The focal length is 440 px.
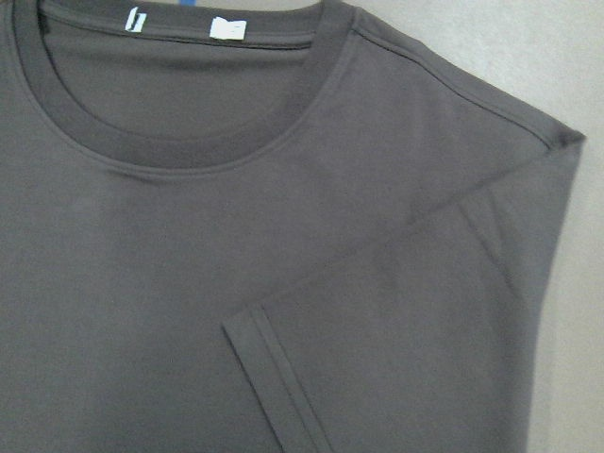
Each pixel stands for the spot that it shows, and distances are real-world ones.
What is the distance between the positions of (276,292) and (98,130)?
0.442 feet

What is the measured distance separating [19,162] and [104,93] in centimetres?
6.1

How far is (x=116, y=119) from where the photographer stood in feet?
0.80

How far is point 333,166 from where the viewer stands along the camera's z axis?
0.24 m

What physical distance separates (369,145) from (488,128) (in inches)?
2.54

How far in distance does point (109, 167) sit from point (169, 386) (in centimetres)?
12.2

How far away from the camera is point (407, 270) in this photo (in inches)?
8.90

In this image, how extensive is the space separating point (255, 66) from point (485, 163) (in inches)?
5.40

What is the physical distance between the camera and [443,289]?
22.4 cm

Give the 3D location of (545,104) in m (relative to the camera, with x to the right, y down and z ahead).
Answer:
(0.132, -0.066, 0.236)

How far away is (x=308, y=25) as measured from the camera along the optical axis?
248 millimetres

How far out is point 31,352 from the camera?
0.23 metres

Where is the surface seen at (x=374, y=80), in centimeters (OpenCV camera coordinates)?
(3.9, -8.0, 24.2)

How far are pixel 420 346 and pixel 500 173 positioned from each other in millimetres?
101

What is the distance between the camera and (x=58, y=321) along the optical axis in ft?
0.76

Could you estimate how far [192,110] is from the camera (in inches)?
9.60

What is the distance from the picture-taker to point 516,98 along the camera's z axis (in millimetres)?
238

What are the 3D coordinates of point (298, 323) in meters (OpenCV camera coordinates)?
(-0.002, 0.051, 0.224)
